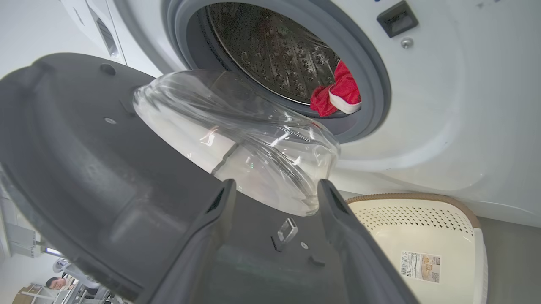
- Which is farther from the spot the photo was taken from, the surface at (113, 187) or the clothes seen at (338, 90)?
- The clothes seen at (338, 90).
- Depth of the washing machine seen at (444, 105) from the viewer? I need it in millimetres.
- 203 millimetres.
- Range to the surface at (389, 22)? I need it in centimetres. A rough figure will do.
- 16 centimetres.
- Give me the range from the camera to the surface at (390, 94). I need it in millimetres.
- 225 millimetres.
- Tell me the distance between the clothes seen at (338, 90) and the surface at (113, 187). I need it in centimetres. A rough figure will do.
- 36 centimetres.
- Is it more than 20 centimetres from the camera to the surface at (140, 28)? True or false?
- True.
